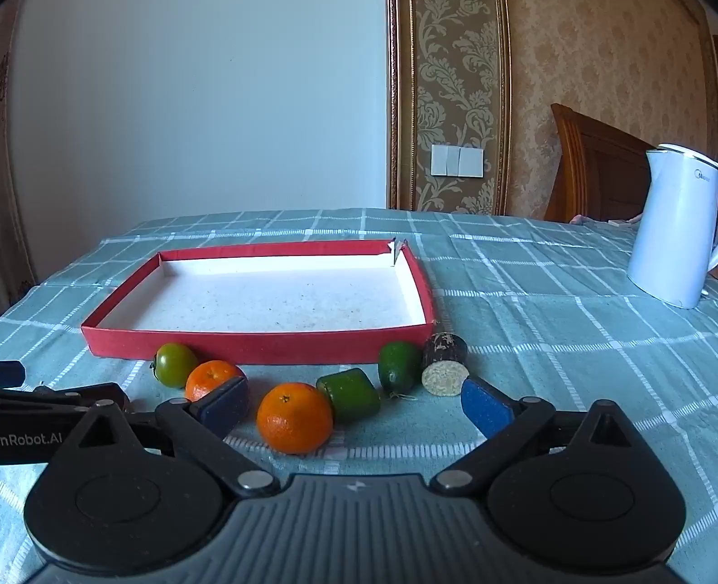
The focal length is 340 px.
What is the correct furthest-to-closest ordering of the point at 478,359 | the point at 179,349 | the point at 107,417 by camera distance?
1. the point at 478,359
2. the point at 179,349
3. the point at 107,417

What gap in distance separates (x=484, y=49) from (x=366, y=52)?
1.190 ft

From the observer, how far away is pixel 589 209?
3.234ft

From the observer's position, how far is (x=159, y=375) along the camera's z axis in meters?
0.22

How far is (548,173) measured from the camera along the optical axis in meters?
1.06

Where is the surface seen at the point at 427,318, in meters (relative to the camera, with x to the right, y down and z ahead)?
(0.057, 0.022, 0.278)

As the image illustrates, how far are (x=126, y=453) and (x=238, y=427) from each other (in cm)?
15.7

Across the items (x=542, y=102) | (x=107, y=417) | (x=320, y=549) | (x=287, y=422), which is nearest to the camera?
(x=320, y=549)

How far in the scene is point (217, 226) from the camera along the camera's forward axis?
2.102 feet

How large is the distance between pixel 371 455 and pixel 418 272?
0.672 ft

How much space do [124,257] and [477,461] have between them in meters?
0.62

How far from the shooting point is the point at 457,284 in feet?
1.27

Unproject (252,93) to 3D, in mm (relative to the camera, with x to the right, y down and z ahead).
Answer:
(-287, -544, 778)

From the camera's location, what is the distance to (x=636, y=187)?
1062mm

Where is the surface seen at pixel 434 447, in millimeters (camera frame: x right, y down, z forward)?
(46, 93, 185)

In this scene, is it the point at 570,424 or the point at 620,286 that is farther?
the point at 620,286

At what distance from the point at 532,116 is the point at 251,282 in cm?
110.3

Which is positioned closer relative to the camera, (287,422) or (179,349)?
(287,422)

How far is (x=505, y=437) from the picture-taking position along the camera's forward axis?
69mm

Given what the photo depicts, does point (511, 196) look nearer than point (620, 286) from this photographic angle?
No

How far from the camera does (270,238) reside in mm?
542

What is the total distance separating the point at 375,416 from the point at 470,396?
10.4 cm

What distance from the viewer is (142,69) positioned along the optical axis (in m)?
0.66
